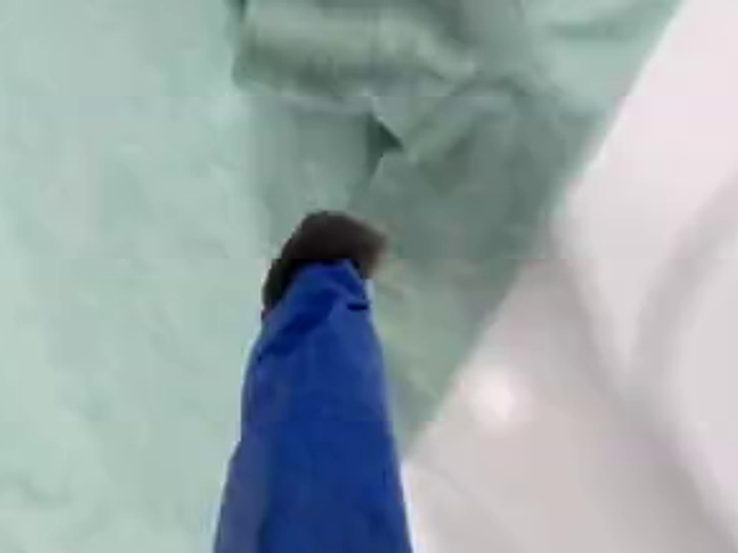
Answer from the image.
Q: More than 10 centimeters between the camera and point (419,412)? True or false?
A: True
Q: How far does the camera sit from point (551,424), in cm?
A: 27.5 centimeters
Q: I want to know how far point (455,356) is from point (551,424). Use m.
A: 0.026 meters
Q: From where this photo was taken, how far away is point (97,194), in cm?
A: 29.6 centimeters
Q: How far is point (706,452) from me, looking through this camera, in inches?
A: 10.4 inches
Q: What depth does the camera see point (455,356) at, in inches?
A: 10.8 inches
